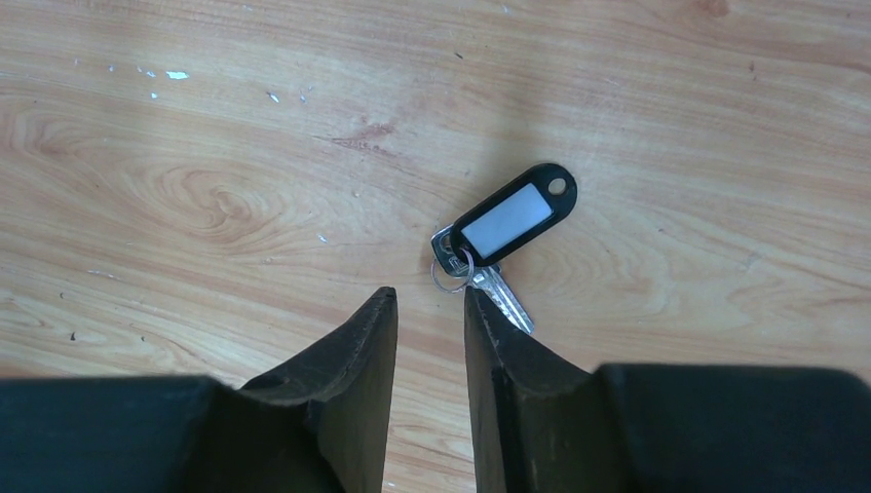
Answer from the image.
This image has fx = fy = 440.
Along the gripper's forward direction, how far do the fingertips have left to the silver key at x=491, y=279 (cm)? -> roughly 1.3 cm
In which direction and by how much should the end effector translate sideways to align with the silver key at x=491, y=279 (cm)? -> 2.8 cm to the right
